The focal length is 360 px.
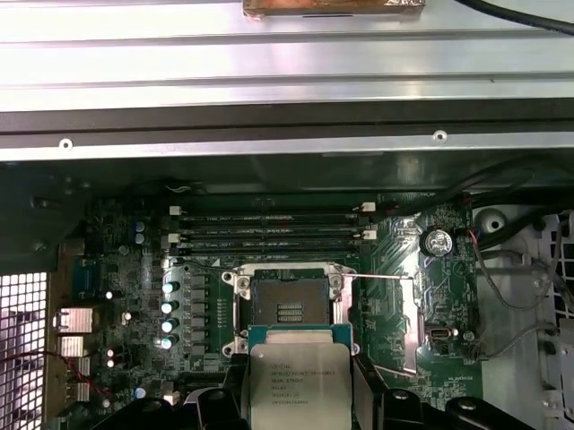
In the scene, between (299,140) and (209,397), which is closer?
(209,397)

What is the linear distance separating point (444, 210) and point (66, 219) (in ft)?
0.874

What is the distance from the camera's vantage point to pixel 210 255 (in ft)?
0.900

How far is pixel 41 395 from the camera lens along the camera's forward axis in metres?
0.234

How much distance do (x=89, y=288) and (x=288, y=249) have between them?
0.155 metres

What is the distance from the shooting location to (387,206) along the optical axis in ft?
0.851

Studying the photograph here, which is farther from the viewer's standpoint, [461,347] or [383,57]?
[383,57]

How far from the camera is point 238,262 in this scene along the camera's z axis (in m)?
0.273

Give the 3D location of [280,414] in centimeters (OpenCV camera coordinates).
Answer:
(-0.3, 8.0, 14.5)

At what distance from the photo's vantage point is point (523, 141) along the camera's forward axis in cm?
12.8

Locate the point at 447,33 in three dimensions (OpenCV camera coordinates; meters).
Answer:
(0.140, -0.162, 0.306)

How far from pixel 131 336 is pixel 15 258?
10.0 cm

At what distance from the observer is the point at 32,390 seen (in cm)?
23.3

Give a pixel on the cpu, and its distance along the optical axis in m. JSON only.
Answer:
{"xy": [296, 380], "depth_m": 0.146}

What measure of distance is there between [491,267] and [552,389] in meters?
0.102

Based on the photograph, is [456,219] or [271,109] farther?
[456,219]

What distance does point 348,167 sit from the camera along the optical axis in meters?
0.208

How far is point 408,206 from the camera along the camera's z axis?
275mm
